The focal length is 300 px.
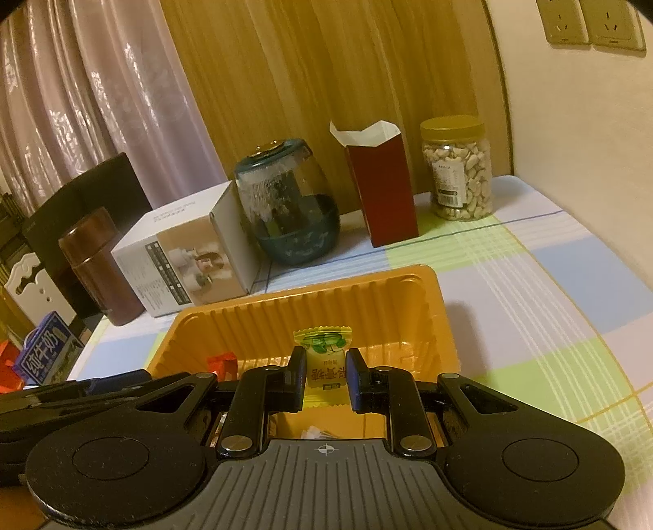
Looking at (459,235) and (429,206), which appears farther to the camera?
(429,206)

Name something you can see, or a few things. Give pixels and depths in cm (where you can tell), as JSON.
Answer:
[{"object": "tray", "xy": [367, 301], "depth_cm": 26.4}, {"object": "blue milk carton", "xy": [44, 352]}, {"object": "yellow-green candy", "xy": [325, 360], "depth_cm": 14.0}]

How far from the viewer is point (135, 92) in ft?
3.312

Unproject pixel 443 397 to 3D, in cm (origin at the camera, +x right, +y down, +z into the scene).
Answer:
(3.5, 3.4, 8.1)

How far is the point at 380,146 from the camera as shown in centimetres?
32.7

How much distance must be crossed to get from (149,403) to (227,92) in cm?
47.3

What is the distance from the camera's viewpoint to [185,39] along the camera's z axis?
1.078 feet

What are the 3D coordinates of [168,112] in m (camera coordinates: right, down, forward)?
(-0.702, -0.763, 1.087)

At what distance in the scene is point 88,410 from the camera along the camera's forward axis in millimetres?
102

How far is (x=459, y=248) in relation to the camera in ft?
1.177

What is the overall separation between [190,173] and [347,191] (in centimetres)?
106.9

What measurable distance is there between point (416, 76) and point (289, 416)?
49.1 cm

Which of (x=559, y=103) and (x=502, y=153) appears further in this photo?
(x=502, y=153)

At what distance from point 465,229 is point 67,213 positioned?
0.859 metres

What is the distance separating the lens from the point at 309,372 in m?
0.138

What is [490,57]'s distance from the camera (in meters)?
0.350

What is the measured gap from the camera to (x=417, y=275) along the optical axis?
0.244 meters

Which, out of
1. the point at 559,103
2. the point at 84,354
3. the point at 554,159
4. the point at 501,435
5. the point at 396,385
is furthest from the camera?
the point at 84,354
